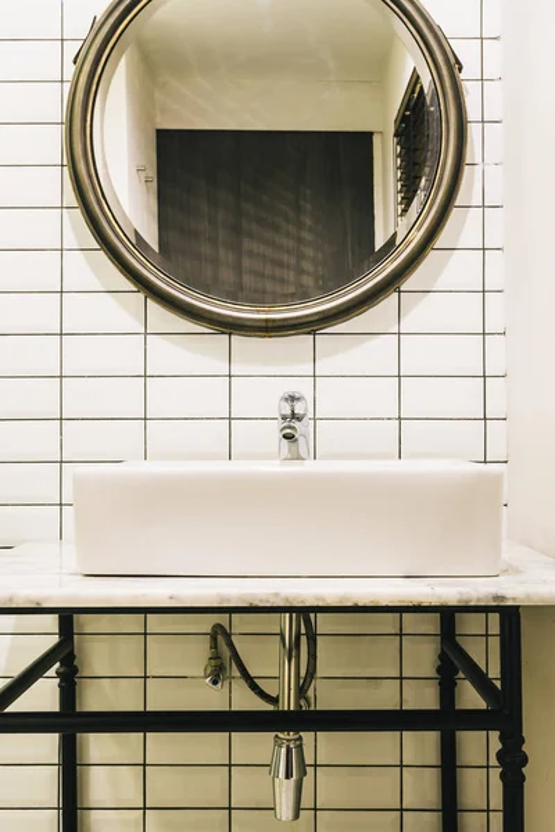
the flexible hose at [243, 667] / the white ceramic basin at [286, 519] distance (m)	0.4
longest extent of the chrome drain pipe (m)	0.3
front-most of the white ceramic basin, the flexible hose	white ceramic basin
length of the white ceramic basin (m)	0.6
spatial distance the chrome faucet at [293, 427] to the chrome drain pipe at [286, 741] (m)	0.5
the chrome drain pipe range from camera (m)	1.7
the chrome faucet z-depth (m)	1.7
